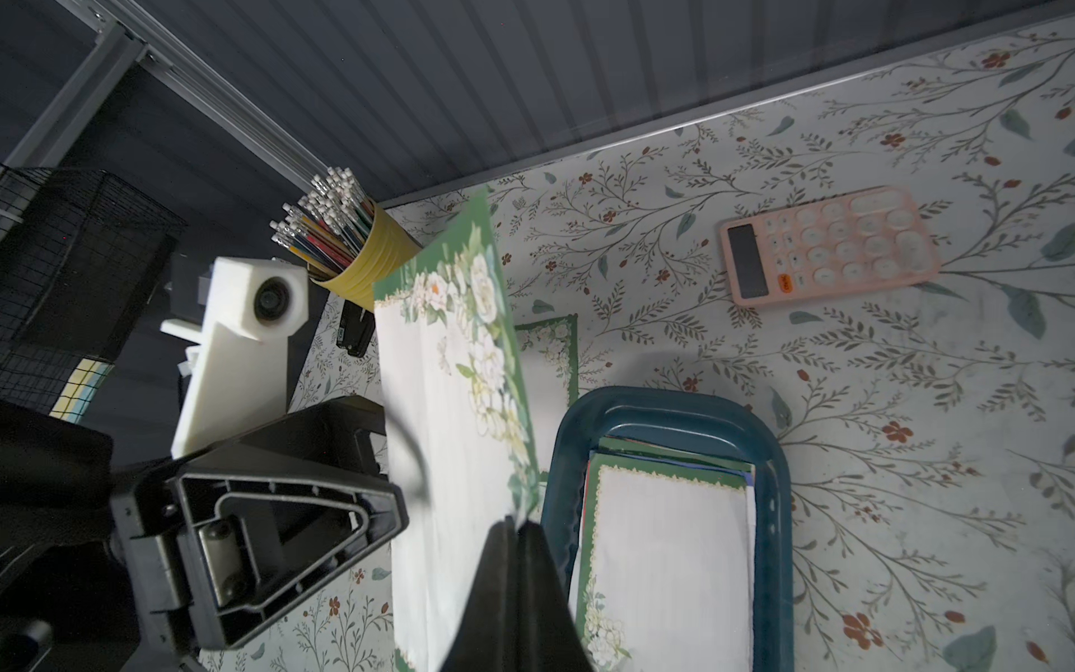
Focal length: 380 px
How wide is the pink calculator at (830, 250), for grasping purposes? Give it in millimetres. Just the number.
88
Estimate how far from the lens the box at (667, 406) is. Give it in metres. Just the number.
0.31
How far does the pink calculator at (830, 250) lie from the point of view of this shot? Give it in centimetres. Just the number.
32
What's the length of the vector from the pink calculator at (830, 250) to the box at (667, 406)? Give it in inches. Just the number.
8
